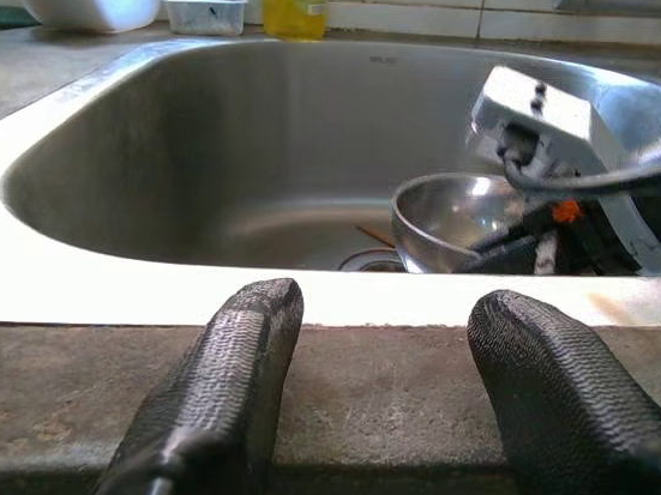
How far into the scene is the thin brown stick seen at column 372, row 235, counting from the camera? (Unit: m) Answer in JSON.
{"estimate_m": 0.550}
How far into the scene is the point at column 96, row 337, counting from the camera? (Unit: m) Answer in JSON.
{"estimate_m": 0.109}
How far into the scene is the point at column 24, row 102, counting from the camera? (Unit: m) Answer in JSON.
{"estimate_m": 0.275}
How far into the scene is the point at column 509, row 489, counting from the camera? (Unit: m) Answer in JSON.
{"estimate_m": 0.086}
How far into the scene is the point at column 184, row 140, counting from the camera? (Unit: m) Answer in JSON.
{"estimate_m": 0.422}
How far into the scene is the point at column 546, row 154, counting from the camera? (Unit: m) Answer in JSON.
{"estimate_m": 0.193}
